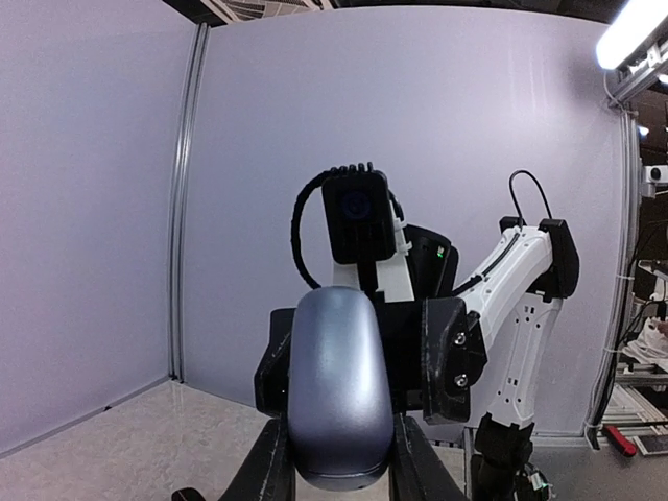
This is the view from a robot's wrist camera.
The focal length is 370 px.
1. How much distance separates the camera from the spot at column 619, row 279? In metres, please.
About 0.59 m
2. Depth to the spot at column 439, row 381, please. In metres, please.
About 0.16 m
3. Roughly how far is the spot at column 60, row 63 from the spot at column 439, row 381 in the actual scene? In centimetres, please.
About 75 cm
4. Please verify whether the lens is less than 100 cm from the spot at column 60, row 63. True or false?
True
